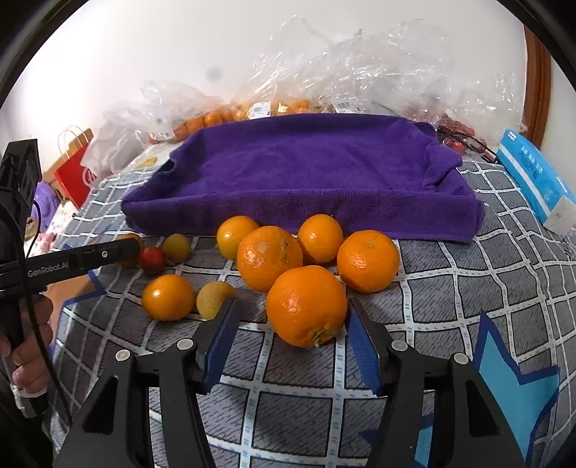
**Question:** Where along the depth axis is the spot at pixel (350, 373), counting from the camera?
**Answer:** 0.100 meters from the camera.

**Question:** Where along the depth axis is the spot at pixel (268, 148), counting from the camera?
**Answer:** 0.284 meters from the camera.

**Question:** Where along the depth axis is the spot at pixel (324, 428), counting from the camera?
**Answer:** 0.080 meters from the camera.

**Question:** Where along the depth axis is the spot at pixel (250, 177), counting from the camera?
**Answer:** 0.235 meters from the camera.

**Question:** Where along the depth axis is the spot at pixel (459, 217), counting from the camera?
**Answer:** 0.136 meters from the camera.

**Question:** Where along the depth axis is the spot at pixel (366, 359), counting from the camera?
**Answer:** 0.075 meters from the camera.

